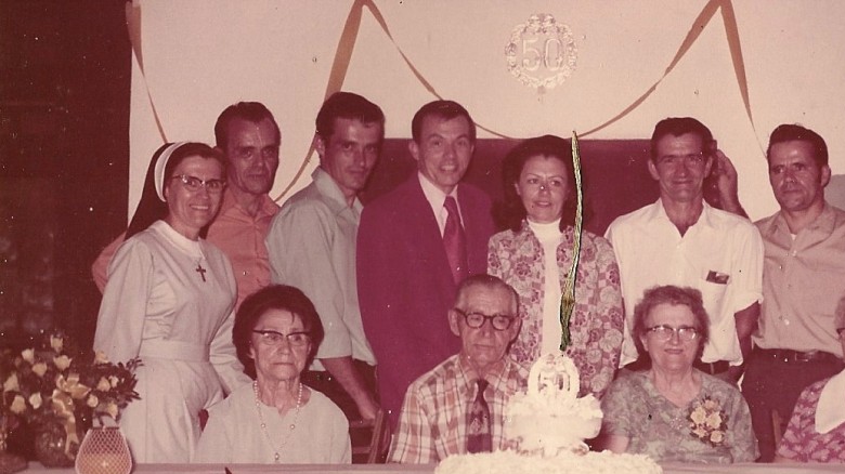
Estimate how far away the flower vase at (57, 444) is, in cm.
444.5
